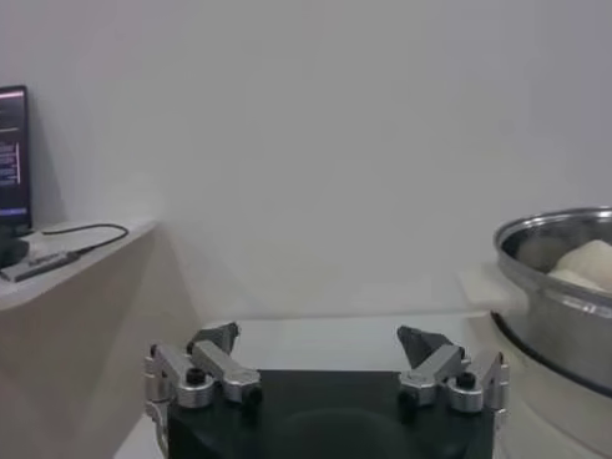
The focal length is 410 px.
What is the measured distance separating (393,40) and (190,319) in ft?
1.975

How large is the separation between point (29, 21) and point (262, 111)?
0.435m

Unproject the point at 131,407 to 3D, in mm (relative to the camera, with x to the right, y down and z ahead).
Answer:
(-360, 365, 836)

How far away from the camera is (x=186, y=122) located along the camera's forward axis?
0.700m

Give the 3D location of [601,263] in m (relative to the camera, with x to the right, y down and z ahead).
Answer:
(0.301, 0.035, 0.416)

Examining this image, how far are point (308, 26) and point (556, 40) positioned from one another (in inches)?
14.65

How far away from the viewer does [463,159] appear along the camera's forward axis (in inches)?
25.97

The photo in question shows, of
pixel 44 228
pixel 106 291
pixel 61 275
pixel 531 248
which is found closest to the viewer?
pixel 531 248

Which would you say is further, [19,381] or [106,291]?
[19,381]

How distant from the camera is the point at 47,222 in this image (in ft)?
2.502

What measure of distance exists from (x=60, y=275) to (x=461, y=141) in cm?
60.0

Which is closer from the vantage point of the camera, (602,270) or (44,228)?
(602,270)

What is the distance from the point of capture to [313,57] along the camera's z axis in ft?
2.148

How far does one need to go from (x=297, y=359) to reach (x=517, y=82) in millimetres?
539

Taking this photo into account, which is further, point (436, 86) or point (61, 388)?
point (61, 388)

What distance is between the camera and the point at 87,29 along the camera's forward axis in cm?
68.8

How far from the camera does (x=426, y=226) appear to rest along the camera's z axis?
68.8 cm

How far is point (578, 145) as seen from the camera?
2.080 ft

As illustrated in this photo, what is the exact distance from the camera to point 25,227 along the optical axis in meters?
0.700

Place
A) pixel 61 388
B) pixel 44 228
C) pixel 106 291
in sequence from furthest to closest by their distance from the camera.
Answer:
pixel 61 388, pixel 106 291, pixel 44 228

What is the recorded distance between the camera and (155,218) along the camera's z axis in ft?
2.427

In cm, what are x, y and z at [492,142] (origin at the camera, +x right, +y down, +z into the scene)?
(29.6, -13.7, 64.9)

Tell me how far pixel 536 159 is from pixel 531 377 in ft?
1.386
